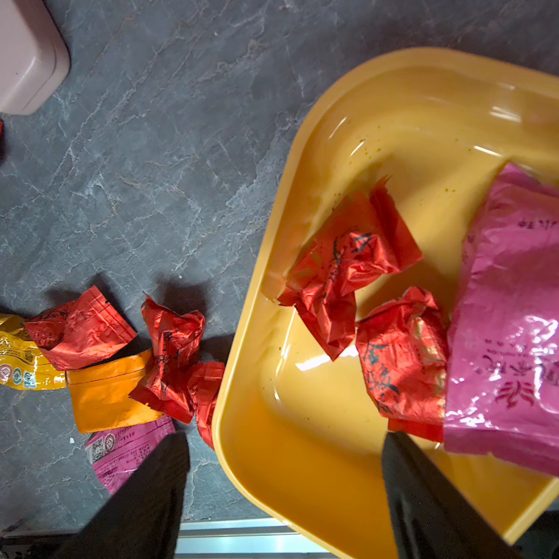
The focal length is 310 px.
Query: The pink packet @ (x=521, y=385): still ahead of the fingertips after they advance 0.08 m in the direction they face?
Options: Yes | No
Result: No
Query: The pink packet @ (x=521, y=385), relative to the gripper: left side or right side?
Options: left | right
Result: right
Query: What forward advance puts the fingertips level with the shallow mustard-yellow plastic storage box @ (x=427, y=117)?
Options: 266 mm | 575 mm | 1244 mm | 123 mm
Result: 123 mm
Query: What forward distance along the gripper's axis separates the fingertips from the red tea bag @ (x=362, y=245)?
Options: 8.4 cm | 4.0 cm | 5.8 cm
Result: 8.4 cm
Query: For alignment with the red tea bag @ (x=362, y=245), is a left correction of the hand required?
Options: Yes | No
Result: No
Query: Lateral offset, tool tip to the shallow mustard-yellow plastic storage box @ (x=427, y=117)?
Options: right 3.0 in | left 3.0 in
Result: right 3.0 in
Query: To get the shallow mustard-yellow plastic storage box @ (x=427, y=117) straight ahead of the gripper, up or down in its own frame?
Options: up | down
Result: up
